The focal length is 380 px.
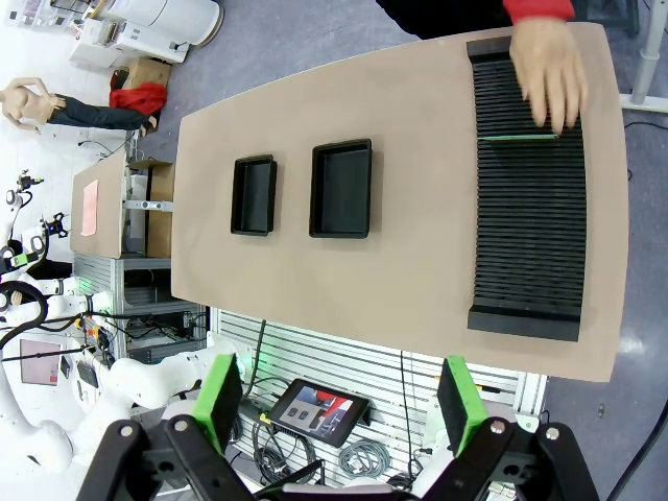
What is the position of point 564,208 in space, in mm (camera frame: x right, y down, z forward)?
(345, -77, 481)

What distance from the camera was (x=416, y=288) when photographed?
657 mm

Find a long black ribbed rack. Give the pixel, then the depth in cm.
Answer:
[529,193], 51.3 cm

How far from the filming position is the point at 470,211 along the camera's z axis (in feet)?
1.954

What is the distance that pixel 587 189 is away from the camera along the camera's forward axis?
1.537 feet

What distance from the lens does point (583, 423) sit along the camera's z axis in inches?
45.50

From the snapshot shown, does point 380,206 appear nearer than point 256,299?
Yes

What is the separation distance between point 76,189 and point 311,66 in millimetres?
1921

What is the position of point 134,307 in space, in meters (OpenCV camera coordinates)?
(-1.141, 0.271, 1.916)

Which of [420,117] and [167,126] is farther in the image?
[167,126]

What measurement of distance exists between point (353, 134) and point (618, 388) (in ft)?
4.426

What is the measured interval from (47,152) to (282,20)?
239.2 centimetres

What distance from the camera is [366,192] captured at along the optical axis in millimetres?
682

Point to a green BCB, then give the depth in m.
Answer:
[519, 136], 0.492 m

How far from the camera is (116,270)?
1.821m

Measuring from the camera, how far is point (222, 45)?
238.6 cm

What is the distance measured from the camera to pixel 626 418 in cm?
104.3

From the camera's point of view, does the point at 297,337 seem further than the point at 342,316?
Yes

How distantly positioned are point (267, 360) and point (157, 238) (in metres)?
1.500
